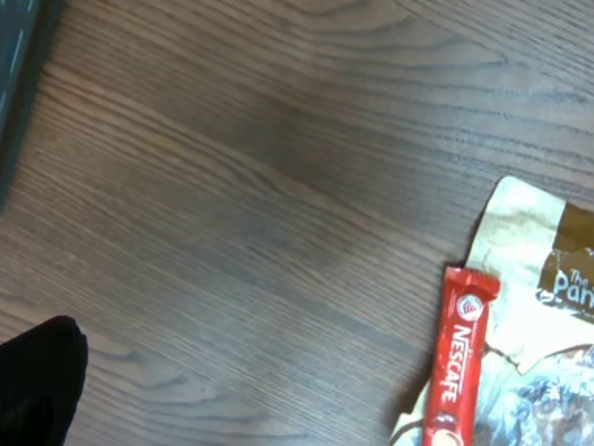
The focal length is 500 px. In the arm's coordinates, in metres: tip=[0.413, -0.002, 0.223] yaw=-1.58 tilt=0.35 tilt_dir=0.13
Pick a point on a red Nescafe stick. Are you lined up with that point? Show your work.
Red Nescafe stick: at (469, 285)
Where the gripper would land: (360, 183)
Offset right in the image ≈ 0.068 m
Offset up in the image ≈ -0.059 m
Image right, in the arm's axes = (cos(yaw), sin(yaw)) = (cos(-1.58), sin(-1.58)) = (-0.009, -1.000)
Image up, in the arm's axes = (-sin(yaw), cos(yaw)) = (1.000, -0.009)
Move = offset right × image right + offset up × image up = 0.068 × (-0.009, -1.000) + (-0.059) × (1.000, -0.009) = (-0.060, -0.067) m
Target = tip + move = (0.413, -0.002) + (-0.060, -0.067) = (0.353, -0.069) m
Distance to move = √((-0.060)² + (-0.067)²) = 0.090 m
Lined up (within 0.02 m)? 0.090 ≥ 0.02, so no
